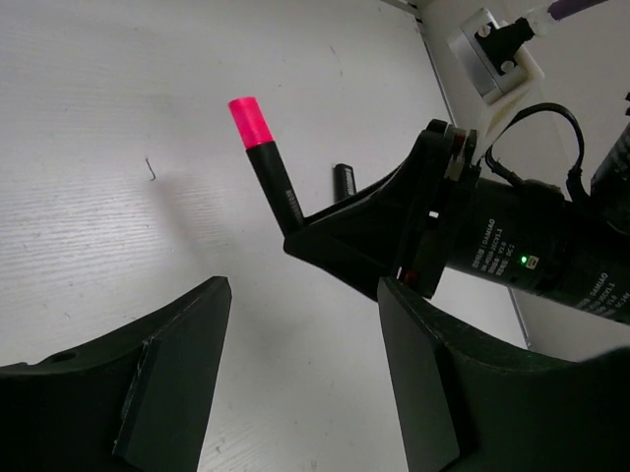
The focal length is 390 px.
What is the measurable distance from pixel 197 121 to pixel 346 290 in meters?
0.216

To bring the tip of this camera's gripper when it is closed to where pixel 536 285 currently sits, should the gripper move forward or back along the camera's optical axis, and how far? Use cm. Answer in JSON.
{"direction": "forward", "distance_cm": 5.5}

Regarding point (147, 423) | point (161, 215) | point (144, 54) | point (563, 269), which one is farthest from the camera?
point (144, 54)

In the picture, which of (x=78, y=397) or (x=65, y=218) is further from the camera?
(x=65, y=218)

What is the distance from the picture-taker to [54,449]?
5.6 cm

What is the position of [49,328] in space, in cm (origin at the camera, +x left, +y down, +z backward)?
(16.2, 5.3, -23.1)

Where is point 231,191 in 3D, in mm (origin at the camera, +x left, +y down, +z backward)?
(76, -44, -340)

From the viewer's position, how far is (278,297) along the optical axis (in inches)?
13.54

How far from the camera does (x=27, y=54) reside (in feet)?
0.853

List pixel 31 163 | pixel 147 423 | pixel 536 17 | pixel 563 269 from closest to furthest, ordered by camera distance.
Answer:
pixel 147 423 → pixel 536 17 → pixel 563 269 → pixel 31 163

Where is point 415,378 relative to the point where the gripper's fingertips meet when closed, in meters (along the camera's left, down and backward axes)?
(-0.030, 0.017, 0.056)

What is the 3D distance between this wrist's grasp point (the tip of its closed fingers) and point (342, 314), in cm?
24.8

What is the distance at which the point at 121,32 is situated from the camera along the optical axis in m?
0.309

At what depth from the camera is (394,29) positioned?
2.026 ft

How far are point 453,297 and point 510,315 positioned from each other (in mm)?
172

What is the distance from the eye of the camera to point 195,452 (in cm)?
10.8

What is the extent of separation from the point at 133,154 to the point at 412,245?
21.9cm

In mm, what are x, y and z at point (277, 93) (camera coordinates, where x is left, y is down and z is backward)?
(43, -156, -407)

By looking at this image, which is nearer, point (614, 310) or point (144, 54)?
point (614, 310)

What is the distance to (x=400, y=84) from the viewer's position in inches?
22.97

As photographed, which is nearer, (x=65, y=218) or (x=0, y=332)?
(x=0, y=332)

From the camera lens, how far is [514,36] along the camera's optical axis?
0.174 m

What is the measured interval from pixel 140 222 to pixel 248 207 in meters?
0.096

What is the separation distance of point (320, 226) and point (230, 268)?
0.112 metres

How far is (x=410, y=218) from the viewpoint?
8.20 inches

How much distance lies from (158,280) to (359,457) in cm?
24.5

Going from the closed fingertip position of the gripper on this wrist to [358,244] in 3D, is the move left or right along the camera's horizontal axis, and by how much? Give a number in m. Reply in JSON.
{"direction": "right", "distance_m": 0.031}
